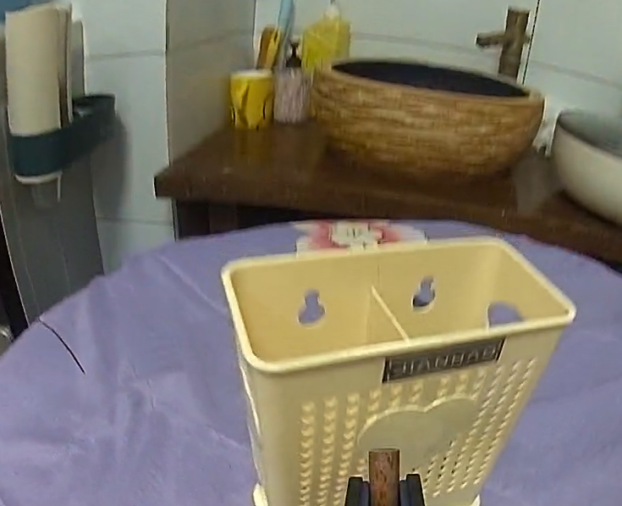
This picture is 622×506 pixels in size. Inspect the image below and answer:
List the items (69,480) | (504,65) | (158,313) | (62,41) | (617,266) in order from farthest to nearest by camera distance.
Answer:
(504,65) > (617,266) > (62,41) > (158,313) > (69,480)

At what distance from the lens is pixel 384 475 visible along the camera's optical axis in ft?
0.351

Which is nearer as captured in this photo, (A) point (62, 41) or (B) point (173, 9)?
(A) point (62, 41)

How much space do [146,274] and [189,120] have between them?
0.471 meters

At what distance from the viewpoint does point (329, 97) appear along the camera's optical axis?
2.517 feet

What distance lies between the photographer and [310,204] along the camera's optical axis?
0.742 m

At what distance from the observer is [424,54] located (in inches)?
41.06

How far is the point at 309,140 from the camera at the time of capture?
936 mm

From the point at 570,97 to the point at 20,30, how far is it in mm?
1026

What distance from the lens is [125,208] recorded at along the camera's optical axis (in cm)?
89.5

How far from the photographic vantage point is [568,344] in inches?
16.56

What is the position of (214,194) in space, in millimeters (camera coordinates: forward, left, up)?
(770, 145, 90)

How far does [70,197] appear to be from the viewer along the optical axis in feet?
2.687

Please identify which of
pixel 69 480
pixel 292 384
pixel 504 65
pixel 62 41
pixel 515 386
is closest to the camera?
pixel 292 384

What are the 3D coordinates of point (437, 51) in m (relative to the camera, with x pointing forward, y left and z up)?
(1.032, -0.252, 0.440)

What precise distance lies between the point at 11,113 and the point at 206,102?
0.396 meters

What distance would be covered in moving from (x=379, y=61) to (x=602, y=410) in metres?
0.798

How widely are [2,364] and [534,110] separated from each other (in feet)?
2.456

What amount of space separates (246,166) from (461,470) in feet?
2.086

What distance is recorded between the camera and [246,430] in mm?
331

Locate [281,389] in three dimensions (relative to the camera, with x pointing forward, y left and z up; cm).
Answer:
(17.4, 1.1, -4.6)

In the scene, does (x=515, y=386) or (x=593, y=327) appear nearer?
(x=515, y=386)

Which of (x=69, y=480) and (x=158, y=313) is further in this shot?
(x=158, y=313)
